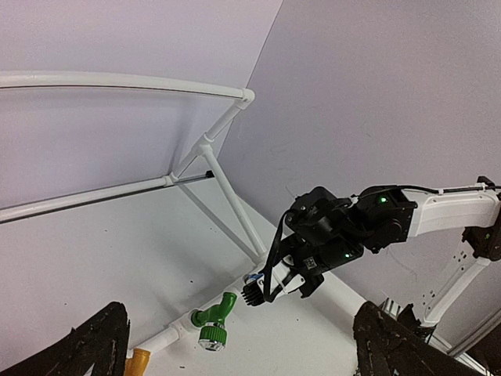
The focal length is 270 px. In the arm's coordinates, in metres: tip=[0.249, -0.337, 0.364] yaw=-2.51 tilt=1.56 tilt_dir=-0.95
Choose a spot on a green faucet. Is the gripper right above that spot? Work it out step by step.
Green faucet: pixel (209, 319)
Where the gripper would land: below the picture
Gap right in the picture ≈ 0.047 m
Gap up in the picture ≈ 0.165 m
Picture right, in the arm's axes = (cos(yaw), sin(yaw)) = (cos(-2.51), sin(-2.51)) = (-0.807, -0.590)
Picture up, in the arm's axes = (-sin(yaw), cos(yaw)) = (0.590, -0.807)
Move = gap right · picture right + gap up · picture up = 0.047 · (-0.807, -0.590) + 0.165 · (0.590, -0.807) = (0.059, -0.161) m
New position = tip + move = (0.249, -0.337) + (0.059, -0.161) = (0.308, -0.498) m
Distance to move = √(0.059² + (-0.161)²) = 0.171 m
Lined up (within 0.02 m)? 0.171 ≥ 0.02, so no
